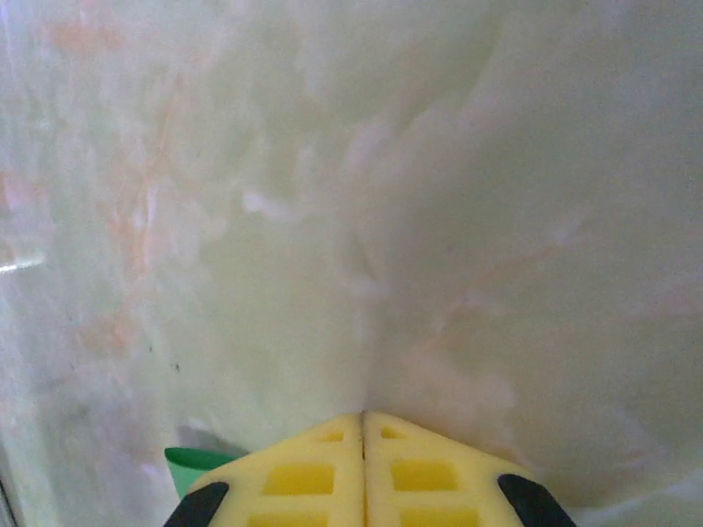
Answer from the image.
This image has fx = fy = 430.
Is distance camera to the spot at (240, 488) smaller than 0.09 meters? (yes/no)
Yes
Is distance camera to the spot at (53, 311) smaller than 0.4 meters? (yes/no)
Yes
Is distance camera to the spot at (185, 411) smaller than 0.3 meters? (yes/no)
Yes
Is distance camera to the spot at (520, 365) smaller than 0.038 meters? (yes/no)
No
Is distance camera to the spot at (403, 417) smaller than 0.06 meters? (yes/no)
No
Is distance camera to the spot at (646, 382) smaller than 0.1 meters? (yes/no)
Yes
